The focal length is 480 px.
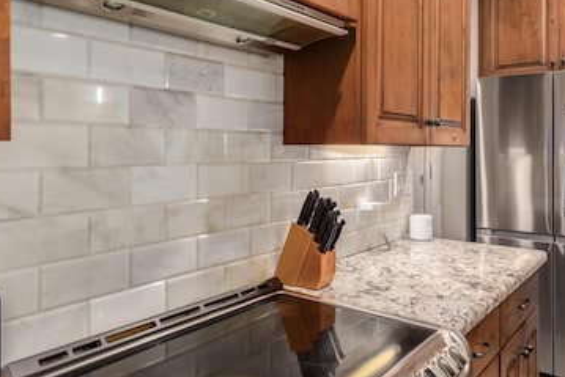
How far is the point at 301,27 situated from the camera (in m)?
1.30

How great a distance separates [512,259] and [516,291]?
190mm

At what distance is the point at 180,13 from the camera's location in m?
1.15

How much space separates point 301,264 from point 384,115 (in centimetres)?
53

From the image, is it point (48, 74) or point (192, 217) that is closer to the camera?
point (48, 74)

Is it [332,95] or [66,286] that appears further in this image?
[332,95]

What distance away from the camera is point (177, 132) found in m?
1.30

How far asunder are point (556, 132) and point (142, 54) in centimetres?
239

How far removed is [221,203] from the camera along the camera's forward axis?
4.68 feet

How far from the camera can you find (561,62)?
9.15 feet

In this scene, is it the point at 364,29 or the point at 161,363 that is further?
the point at 364,29

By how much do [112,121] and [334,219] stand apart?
67cm

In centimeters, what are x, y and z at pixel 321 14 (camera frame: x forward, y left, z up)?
(126, -11, 47)

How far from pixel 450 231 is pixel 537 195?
588 millimetres

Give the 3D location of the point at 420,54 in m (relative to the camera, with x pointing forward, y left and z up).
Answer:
(1.63, -0.49, 0.47)

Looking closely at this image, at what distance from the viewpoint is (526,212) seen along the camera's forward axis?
2.76 m

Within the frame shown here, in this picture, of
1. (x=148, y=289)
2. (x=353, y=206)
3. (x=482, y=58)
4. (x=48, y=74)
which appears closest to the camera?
(x=48, y=74)

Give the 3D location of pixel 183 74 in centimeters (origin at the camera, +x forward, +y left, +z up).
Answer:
(131, 26, 31)

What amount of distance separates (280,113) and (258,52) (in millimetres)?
211

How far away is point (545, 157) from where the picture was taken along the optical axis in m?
2.66

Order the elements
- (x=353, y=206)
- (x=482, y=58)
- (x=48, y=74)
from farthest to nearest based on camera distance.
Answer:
1. (x=482, y=58)
2. (x=353, y=206)
3. (x=48, y=74)

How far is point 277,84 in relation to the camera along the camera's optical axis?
1571 mm

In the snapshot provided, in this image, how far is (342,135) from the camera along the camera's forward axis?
56.4 inches
